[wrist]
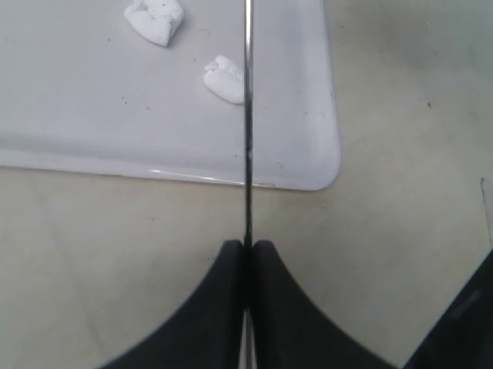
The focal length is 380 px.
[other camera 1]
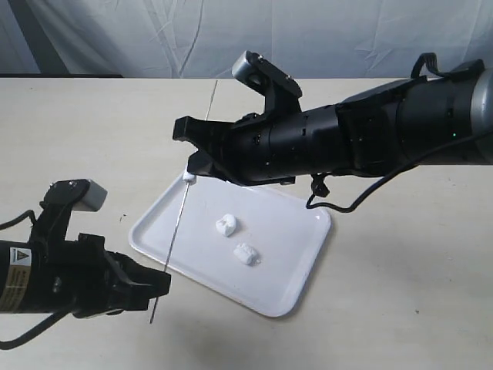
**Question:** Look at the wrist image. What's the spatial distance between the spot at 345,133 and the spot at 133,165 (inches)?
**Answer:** Estimated: 6.6 in.

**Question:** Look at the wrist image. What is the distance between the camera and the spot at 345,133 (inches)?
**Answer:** Around 11.5 in.

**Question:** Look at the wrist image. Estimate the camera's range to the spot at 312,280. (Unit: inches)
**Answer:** 9.4 in, roughly.

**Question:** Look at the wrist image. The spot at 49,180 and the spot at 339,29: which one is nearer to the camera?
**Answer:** The spot at 49,180, by the look of it.

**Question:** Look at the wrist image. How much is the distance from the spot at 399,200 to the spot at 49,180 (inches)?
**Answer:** Just about 9.8 in.

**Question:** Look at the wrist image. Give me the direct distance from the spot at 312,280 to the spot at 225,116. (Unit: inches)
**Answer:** approx 4.6 in

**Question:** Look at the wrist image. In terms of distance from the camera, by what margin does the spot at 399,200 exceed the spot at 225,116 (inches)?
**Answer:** I'd say 2.8 in.

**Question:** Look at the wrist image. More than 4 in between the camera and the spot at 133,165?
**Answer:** yes

